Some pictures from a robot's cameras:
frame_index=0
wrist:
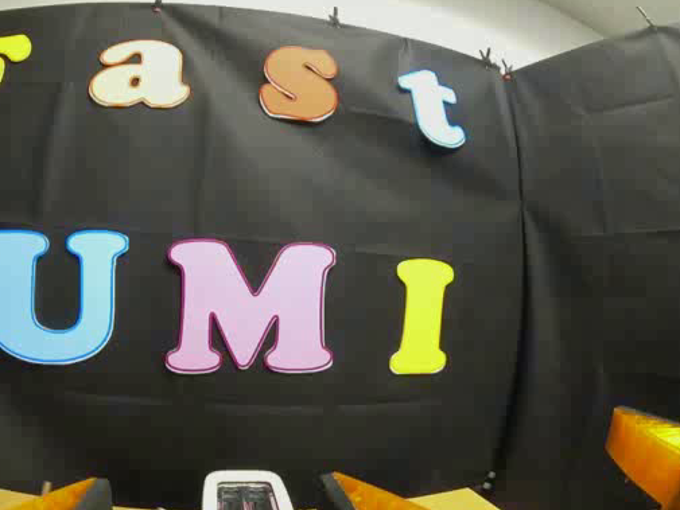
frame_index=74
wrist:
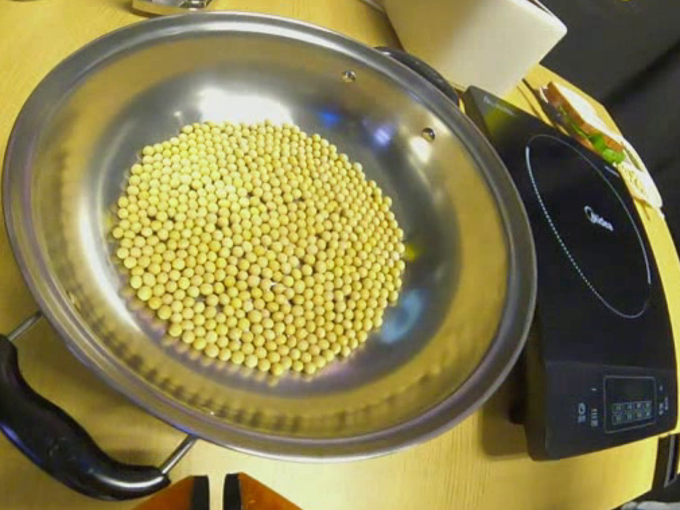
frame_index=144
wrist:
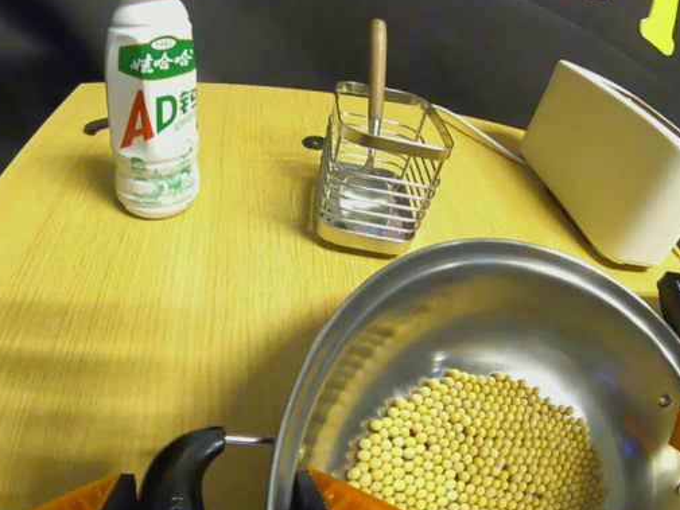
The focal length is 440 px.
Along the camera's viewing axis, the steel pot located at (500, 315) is 24.3 cm out.
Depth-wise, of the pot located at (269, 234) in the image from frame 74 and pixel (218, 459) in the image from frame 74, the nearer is pixel (218, 459) in the image from frame 74.
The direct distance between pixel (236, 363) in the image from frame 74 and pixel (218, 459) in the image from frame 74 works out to 5.4 cm.
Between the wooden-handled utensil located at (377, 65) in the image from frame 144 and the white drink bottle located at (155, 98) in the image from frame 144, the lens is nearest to the white drink bottle.
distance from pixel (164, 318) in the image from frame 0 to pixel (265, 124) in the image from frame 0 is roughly 56.2 cm
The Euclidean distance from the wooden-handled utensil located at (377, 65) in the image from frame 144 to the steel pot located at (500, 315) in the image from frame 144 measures 22.5 cm.
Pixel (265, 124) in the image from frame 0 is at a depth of 97.6 cm.
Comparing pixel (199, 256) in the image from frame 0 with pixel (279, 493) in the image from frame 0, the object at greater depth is pixel (199, 256) in the image from frame 0.
